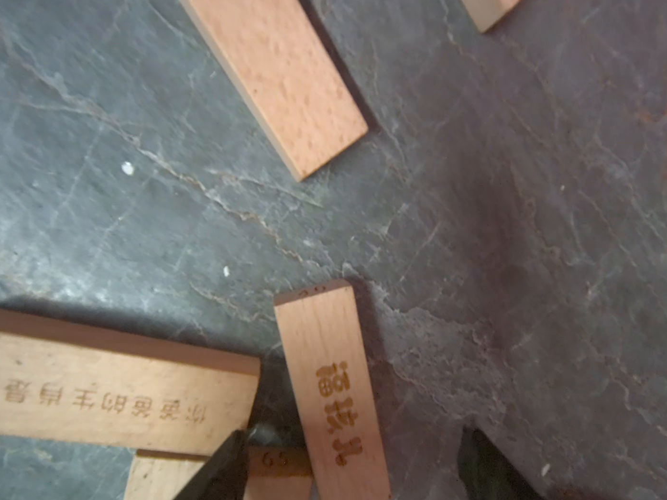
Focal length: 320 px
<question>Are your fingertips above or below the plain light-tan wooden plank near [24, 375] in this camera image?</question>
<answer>below</answer>
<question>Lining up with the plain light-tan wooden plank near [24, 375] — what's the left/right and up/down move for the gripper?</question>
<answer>left: 8.6 cm and up: 2.8 cm</answer>
